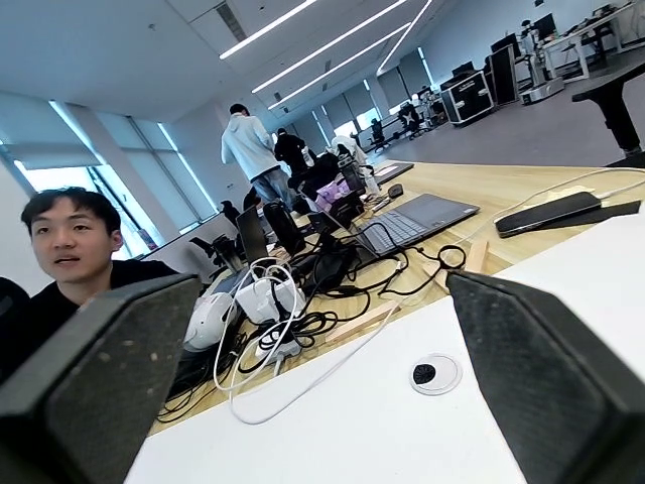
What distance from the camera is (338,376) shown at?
408 millimetres

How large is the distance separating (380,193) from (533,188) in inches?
29.52

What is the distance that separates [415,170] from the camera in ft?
4.511

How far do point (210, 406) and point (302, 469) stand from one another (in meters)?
0.259

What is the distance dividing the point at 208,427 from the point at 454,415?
346 millimetres

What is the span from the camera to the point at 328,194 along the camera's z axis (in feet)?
3.825

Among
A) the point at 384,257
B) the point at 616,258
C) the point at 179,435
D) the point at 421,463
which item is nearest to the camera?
the point at 421,463

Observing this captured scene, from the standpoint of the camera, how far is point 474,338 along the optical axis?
0.275 feet

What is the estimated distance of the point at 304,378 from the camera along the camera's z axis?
436 millimetres

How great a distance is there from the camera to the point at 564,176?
0.610 metres

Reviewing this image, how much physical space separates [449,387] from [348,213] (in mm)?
919

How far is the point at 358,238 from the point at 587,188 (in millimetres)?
475

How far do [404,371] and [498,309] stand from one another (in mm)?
317

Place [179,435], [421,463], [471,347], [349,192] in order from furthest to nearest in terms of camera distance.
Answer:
[349,192], [179,435], [421,463], [471,347]

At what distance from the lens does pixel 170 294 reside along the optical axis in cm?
8.1

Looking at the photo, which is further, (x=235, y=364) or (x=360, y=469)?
(x=235, y=364)

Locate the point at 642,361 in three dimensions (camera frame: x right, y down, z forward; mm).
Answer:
(261, 83, 244)

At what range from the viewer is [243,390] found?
50.1 centimetres

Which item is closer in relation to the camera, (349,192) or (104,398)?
(104,398)

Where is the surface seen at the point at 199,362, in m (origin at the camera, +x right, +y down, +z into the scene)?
(-0.252, 0.210, 0.627)

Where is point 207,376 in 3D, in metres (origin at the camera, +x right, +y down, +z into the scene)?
(-0.224, 0.227, 0.596)

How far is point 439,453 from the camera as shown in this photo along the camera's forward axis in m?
0.262
